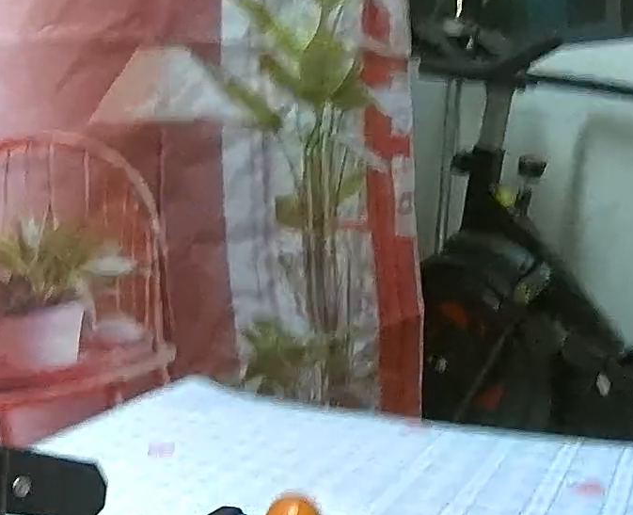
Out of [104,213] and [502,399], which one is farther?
[502,399]

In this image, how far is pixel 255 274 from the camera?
117.3 centimetres

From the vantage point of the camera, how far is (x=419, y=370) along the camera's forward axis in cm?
135.3

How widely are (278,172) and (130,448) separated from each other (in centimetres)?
67.1

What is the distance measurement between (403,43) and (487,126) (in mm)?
227

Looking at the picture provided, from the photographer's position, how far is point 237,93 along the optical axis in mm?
1130

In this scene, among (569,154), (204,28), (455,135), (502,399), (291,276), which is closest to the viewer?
(204,28)

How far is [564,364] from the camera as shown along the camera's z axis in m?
1.220

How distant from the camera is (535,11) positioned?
166.3 cm

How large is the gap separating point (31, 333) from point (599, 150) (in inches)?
45.69

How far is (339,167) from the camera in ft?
4.071

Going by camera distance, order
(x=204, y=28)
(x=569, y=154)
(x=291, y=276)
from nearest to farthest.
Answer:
(x=204, y=28), (x=291, y=276), (x=569, y=154)

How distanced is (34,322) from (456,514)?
0.754m

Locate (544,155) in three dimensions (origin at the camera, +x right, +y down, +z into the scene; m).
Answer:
(0.511, -0.240, 1.541)

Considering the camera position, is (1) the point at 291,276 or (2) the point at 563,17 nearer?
(1) the point at 291,276

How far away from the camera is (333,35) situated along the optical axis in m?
1.210

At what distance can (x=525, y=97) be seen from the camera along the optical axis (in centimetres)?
156.6

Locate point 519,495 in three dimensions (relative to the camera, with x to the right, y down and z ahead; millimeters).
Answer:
(134, 160, 441)

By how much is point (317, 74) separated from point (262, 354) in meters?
0.486

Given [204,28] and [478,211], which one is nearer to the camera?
[204,28]

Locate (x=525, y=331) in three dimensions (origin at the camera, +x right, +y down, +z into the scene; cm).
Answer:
(38.1, 13.4, 124.4)

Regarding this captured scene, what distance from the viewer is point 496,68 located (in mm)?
1020

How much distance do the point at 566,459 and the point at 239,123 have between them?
80.9cm
